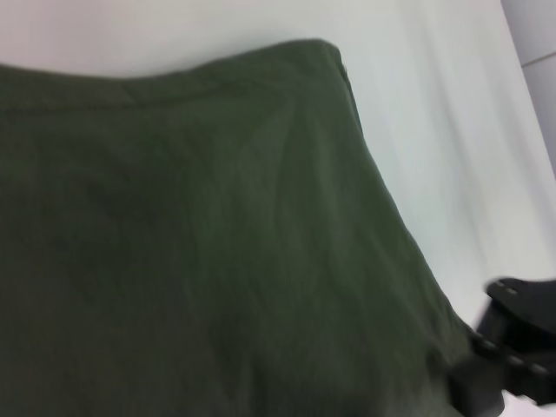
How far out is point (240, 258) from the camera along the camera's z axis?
0.800 ft

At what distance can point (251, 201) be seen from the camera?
25.6 centimetres

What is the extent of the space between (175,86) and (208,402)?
0.461ft

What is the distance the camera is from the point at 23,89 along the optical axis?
0.628 ft

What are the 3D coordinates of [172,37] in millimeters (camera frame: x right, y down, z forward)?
(-48, -83, 255)

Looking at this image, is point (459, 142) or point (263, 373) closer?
point (263, 373)

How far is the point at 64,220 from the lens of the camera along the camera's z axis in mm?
188

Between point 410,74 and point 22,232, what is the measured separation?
364 millimetres

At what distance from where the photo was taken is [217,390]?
22.0 cm

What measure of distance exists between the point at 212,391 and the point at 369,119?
9.24 inches

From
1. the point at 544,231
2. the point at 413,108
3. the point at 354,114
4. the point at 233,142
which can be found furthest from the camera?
the point at 544,231

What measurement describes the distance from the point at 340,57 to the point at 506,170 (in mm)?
315

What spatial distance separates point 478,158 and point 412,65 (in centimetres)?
12.9

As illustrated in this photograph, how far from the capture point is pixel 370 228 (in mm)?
331

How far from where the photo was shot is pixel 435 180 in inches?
17.29

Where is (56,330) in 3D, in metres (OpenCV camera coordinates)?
(-0.071, 0.039, 0.177)

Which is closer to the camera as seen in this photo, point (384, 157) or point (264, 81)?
point (264, 81)

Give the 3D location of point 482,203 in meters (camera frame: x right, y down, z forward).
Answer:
(0.199, -0.008, 0.506)

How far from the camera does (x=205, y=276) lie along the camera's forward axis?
22.7cm

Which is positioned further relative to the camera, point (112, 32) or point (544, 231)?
point (544, 231)

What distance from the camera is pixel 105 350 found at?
18.8 cm

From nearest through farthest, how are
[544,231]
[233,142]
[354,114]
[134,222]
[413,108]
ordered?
[134,222], [233,142], [354,114], [413,108], [544,231]

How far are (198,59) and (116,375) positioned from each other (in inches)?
6.10
